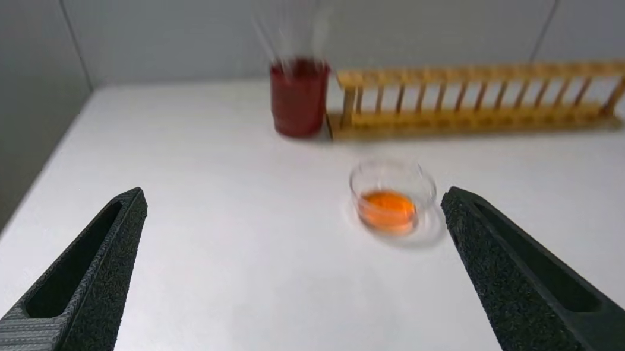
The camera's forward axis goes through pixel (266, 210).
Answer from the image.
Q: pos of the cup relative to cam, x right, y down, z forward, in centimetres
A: [4.2, -14.9, 49.5]
